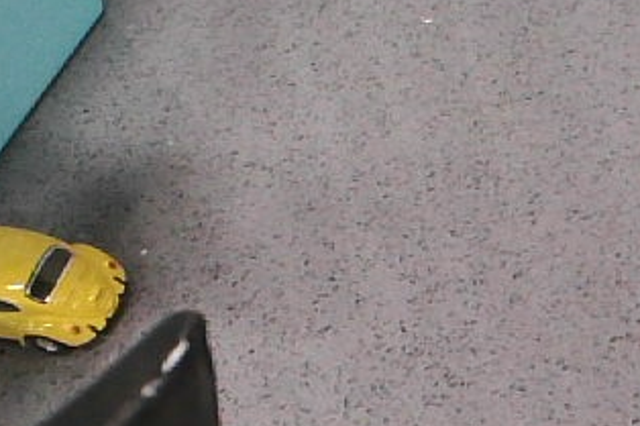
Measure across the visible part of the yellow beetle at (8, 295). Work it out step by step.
Actual size ~ 4.5 cm
Edges: (2, 336), (18, 230)
Size in pixels = sqrt((18 - 2)**2 + (336 - 230)**2) = 107 px
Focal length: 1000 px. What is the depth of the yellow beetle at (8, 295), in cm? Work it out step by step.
Distance from the camera = focal length * actual size / size in pixels = 1000 * 4.5 / 107 = 42.1 cm
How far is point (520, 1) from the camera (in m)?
0.540
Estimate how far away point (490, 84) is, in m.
0.501
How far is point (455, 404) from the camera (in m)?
0.386
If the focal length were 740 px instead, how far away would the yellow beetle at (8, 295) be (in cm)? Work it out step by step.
Distance from the camera = focal length * actual size / size in pixels = 740 * 4.5 / 107 = 31.1 cm
